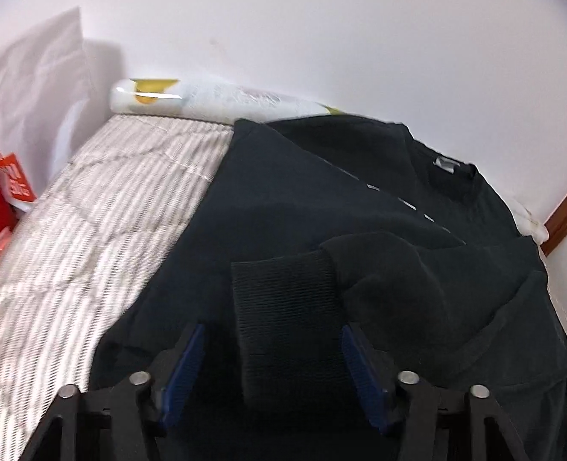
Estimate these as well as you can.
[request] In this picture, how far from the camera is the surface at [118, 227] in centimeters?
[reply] 16.3
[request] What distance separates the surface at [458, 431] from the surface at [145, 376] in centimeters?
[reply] 10.2
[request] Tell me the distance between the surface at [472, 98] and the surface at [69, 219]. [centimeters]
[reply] 51.7
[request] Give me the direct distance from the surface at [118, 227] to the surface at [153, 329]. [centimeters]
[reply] 9.7
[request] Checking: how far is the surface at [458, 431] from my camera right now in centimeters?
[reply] 5.0
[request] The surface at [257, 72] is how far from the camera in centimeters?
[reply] 29.9
